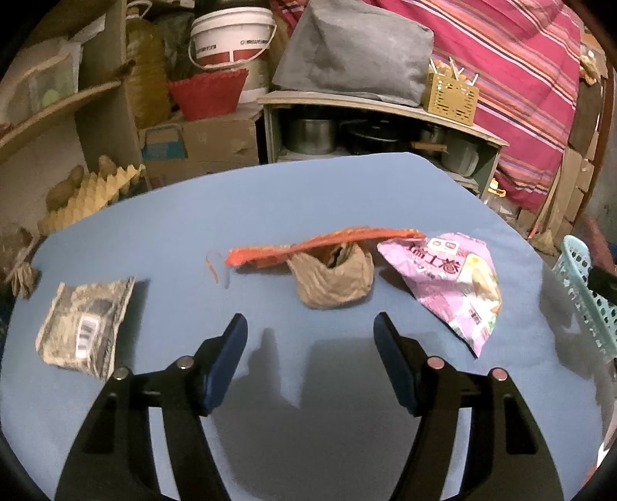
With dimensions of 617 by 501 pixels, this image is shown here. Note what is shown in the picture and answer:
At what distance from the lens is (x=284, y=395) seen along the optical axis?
0.388 feet

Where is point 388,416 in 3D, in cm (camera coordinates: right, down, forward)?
(4.6, 9.4, 10.7)

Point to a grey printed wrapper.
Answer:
(85, 324)

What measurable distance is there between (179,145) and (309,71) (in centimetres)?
47.9

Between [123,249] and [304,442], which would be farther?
[123,249]

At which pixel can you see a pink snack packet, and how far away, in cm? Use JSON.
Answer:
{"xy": [451, 281], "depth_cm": 13.8}

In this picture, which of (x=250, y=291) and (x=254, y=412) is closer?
(x=254, y=412)

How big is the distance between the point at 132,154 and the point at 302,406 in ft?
2.298

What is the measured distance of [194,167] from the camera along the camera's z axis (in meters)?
0.536

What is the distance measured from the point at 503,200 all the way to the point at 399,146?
1060 millimetres

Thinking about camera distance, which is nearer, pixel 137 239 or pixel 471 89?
pixel 137 239

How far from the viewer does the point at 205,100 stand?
18.35 inches

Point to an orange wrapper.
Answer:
(320,242)

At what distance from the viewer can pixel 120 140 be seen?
44.0cm

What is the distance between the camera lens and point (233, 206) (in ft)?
0.803

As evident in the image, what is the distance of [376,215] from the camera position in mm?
240

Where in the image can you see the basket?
(586, 297)

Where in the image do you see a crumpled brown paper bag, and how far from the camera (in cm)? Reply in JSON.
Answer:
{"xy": [334, 279], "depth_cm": 14.3}

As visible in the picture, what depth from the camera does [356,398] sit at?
11.7cm

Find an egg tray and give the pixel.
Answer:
(89, 193)

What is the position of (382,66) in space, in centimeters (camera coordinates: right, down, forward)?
(21.0, -53.2, 49.6)

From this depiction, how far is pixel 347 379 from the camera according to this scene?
12.5cm

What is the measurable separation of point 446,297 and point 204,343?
0.158 metres
